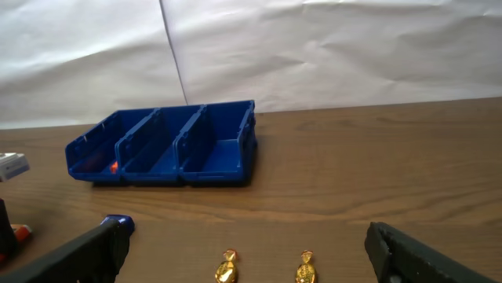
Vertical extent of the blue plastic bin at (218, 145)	8.0 cm
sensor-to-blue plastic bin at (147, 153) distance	45.6 cm
